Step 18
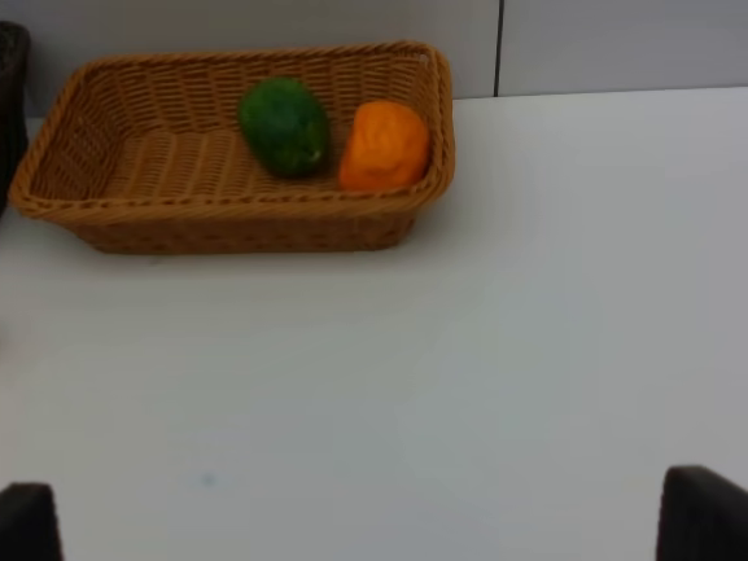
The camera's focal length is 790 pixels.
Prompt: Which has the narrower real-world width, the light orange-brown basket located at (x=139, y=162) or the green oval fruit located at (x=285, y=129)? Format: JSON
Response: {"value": "green oval fruit"}

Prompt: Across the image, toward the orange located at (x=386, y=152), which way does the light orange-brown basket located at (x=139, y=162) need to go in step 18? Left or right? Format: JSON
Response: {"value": "right"}

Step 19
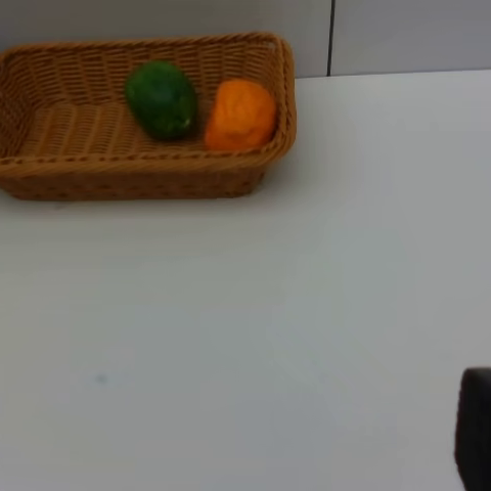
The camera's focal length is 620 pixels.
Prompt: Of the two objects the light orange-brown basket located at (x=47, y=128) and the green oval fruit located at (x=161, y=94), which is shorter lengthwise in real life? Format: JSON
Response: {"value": "green oval fruit"}

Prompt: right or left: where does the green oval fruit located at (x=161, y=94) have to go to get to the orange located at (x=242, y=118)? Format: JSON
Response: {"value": "right"}

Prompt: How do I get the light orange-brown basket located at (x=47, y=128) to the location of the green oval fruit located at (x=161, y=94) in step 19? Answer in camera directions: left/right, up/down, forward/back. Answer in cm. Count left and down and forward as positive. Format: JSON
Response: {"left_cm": -12.5, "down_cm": -2.0, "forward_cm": -6.6}

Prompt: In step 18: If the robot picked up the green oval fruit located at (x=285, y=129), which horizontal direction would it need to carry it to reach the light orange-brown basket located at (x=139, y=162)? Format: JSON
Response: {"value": "left"}

